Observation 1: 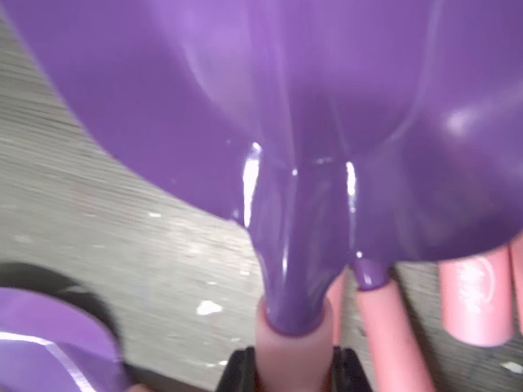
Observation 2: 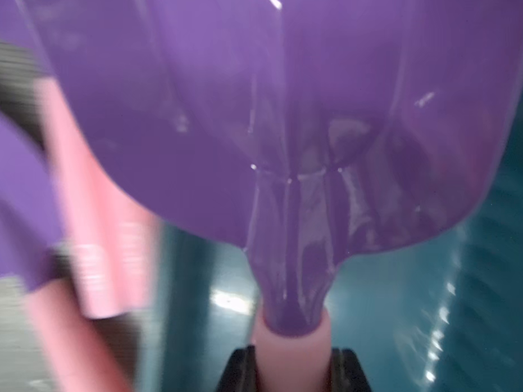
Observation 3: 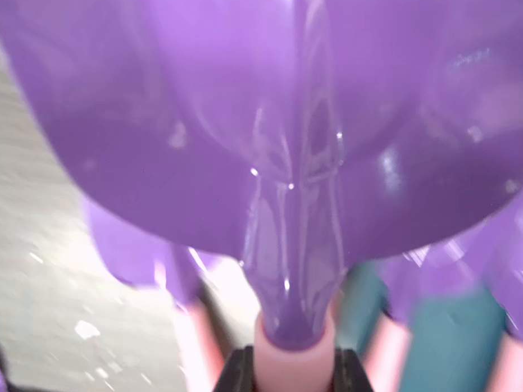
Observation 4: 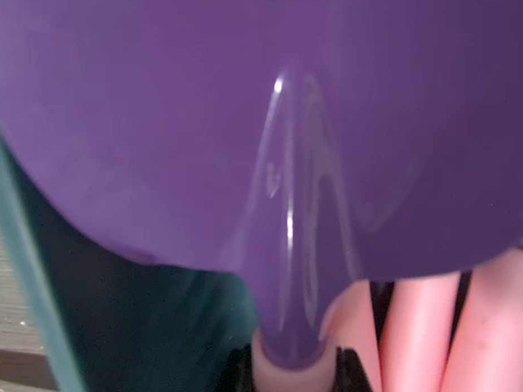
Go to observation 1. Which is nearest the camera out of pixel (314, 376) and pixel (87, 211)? Pixel (314, 376)
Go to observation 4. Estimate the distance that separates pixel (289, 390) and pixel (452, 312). About 60 mm
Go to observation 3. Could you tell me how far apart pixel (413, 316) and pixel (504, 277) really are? About 55 mm
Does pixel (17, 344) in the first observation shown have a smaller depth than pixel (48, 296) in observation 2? Nope
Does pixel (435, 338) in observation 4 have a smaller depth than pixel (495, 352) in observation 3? Yep
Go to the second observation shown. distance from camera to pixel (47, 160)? About 184 mm
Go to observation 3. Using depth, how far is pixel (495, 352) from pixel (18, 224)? About 291 mm
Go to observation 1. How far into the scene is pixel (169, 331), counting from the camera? About 208 mm
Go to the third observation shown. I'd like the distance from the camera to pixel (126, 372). About 255 mm
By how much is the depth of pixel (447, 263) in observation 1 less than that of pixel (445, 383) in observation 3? 102 mm
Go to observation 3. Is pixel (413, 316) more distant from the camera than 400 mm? Nope
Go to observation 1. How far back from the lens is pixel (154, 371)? About 219 mm
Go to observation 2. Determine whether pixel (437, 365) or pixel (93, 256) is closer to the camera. Pixel (93, 256)
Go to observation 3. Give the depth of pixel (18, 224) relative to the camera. About 233 mm
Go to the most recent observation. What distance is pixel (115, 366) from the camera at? About 90 mm
